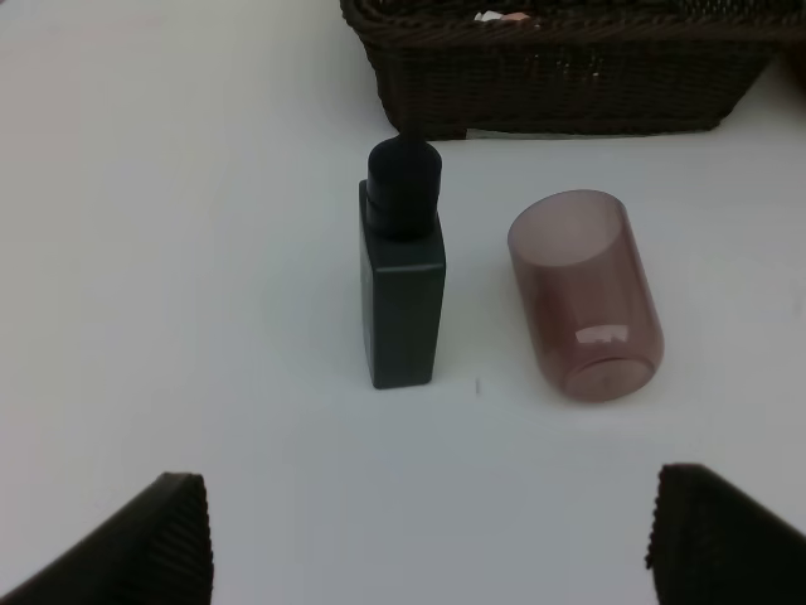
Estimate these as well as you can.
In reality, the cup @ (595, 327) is 6.3 centimetres wide.
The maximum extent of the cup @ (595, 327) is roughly 11.2 centimetres.
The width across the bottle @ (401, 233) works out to 3.6 centimetres.
